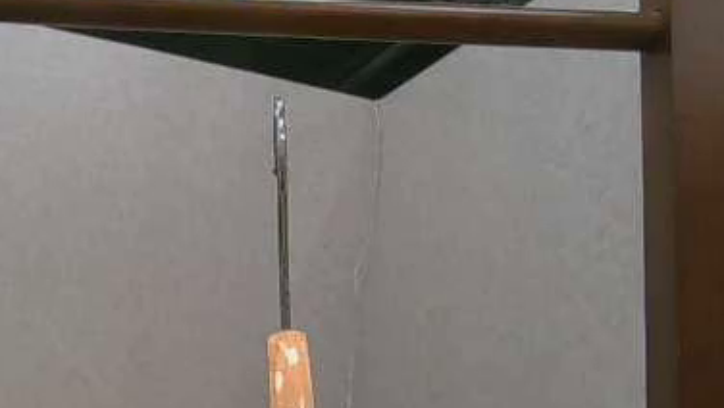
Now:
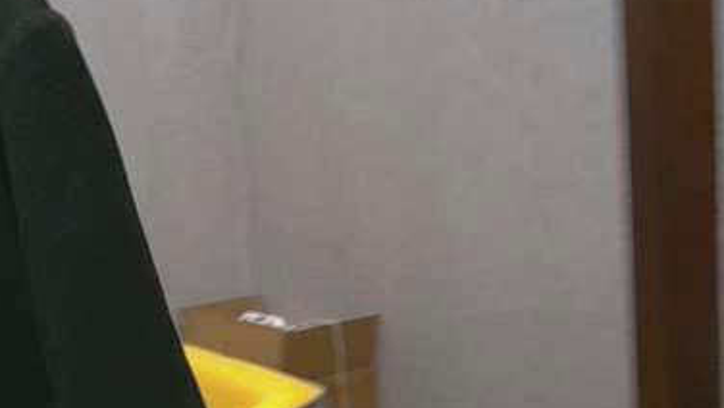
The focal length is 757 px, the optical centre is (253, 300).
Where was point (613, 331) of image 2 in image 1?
out of view
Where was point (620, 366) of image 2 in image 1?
out of view
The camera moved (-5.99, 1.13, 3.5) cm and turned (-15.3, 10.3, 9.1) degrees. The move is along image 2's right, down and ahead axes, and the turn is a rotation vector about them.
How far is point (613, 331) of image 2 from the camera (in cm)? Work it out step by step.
In image 1: out of view, so can't triangulate
Depth ≈ 92.5 cm
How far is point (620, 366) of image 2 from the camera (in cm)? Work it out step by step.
In image 1: out of view, so can't triangulate
Depth ≈ 93.1 cm
